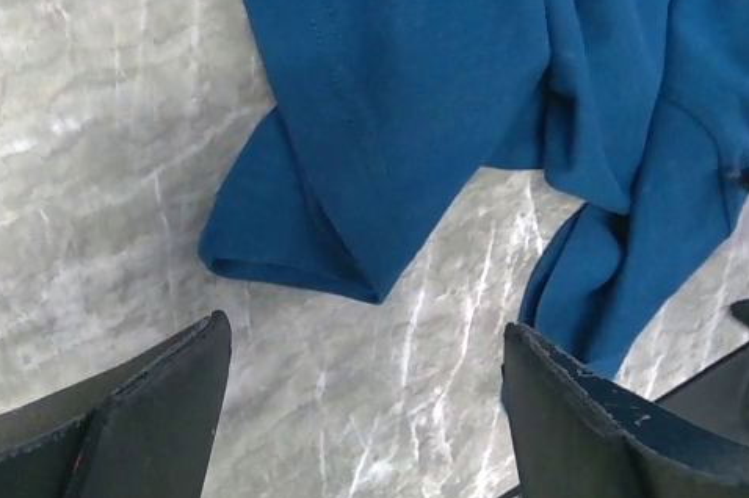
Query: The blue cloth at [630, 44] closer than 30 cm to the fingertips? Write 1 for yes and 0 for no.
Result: 1
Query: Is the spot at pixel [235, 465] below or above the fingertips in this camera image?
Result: below
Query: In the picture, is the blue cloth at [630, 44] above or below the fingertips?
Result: above
